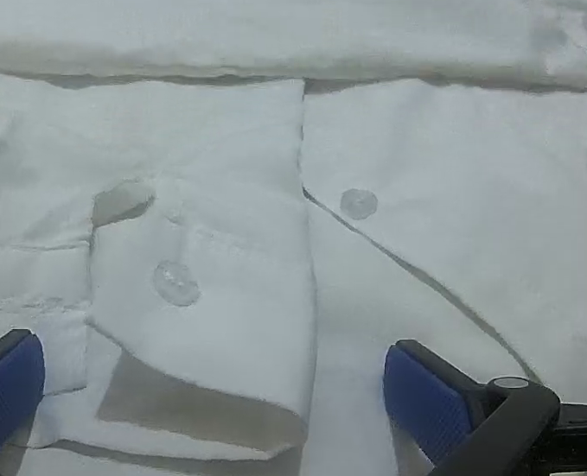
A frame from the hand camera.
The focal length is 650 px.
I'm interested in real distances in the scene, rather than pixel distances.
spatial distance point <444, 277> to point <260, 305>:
5.3 centimeters
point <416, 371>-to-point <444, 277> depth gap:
5.2 centimeters
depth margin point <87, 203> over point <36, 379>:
4.8 centimeters
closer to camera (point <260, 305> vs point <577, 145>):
point <260, 305>
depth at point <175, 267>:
15.9 centimeters
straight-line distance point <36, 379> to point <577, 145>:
20.6 centimeters
